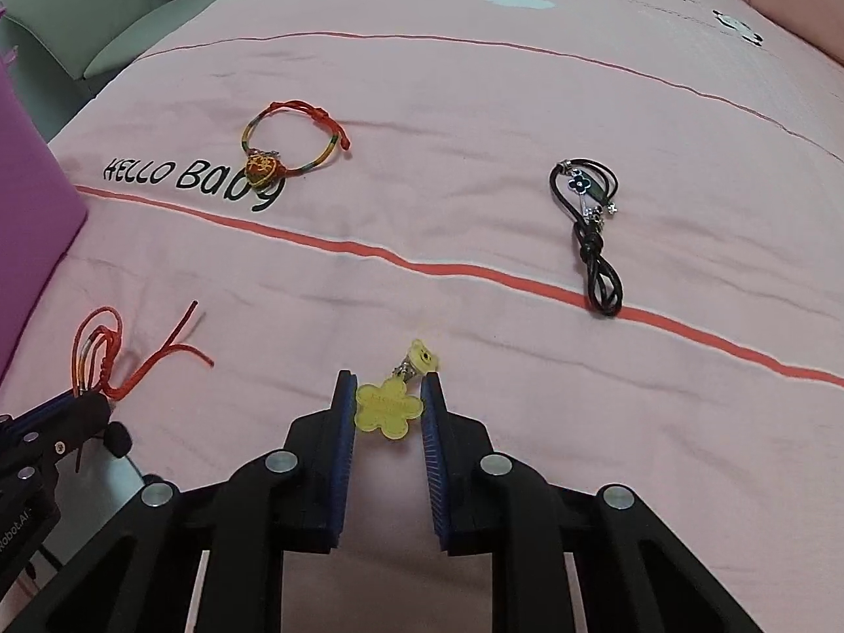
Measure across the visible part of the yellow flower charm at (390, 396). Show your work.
Actual span ≈ 1.6 cm
Edges: (381, 430), (396, 376)
Span in the image = √((396 − 381)² + (430 − 376)²) = 56 px
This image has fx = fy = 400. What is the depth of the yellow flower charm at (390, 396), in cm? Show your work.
Distance = focal length × actual span / span in the image = 400 × 1.6 / 56 = 11.4 cm
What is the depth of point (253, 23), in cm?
38.7
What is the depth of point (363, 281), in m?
0.170
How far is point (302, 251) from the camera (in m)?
0.184
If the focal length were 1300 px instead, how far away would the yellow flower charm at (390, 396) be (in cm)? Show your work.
Distance = focal length × actual span / span in the image = 1300 × 1.6 / 56 = 37.1 cm
